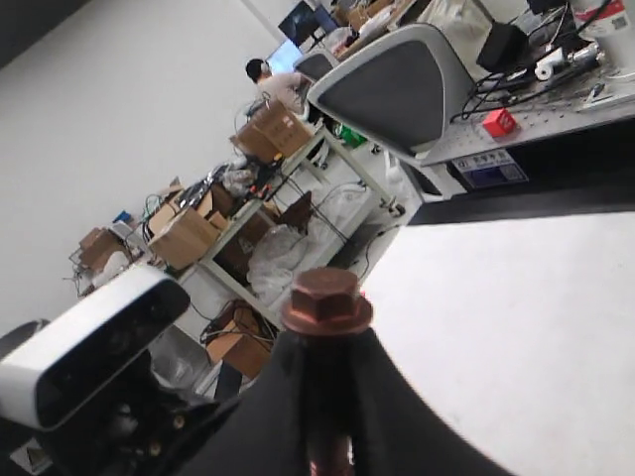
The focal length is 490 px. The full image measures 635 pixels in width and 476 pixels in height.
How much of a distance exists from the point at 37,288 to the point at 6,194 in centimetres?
61.1

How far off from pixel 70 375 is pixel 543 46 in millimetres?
825

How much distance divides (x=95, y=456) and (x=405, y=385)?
19.1 centimetres

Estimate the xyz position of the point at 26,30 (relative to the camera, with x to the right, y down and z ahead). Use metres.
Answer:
(-1.838, -1.167, 3.039)

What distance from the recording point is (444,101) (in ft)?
3.75

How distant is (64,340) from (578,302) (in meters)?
0.46

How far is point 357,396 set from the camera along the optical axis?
3.60 inches

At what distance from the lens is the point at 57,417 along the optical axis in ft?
0.65

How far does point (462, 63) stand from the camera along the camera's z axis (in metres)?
1.10

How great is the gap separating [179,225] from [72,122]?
1749 millimetres

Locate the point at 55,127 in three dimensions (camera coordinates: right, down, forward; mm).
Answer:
(-1706, -575, 3132)

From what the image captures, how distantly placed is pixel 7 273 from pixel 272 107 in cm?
208.9

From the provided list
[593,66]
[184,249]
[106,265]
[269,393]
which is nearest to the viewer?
[269,393]

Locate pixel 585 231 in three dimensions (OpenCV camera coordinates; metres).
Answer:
(0.298, 0.017, 0.545)

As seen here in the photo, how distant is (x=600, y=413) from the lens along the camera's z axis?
15.34 inches

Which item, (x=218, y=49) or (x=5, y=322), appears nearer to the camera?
(x=5, y=322)

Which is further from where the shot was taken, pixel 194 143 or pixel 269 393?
pixel 194 143

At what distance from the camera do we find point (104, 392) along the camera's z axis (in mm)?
220

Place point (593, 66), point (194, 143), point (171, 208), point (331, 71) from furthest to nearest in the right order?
point (194, 143), point (171, 208), point (331, 71), point (593, 66)

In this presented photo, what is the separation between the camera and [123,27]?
3291mm

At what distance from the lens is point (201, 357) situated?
2.28 metres

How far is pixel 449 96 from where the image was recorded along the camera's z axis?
1.14 metres

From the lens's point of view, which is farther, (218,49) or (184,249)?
(218,49)
